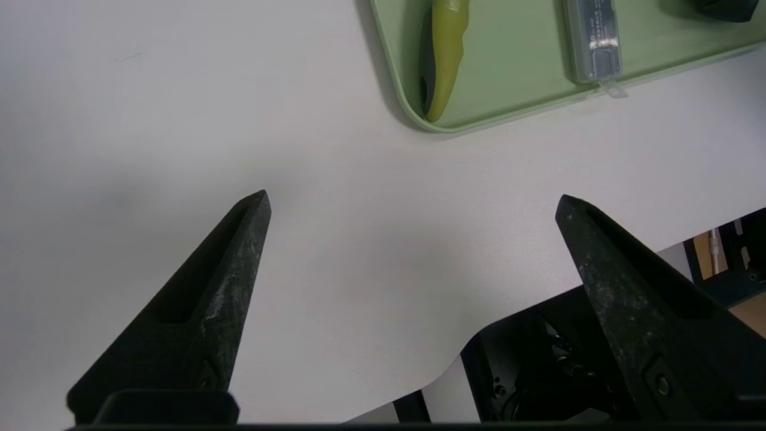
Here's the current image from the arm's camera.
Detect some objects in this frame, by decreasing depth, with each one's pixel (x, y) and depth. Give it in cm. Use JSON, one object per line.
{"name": "black plastic object", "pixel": [742, 242], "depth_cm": 49.1}
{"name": "green tray", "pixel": [516, 61], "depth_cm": 28.2}
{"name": "clear plastic case", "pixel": [593, 24], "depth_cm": 28.1}
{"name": "yellow-green marker", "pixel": [446, 23], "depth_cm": 24.0}
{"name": "black plastic object", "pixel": [680, 355], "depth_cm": 7.3}
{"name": "black plastic object", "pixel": [185, 341], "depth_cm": 7.2}

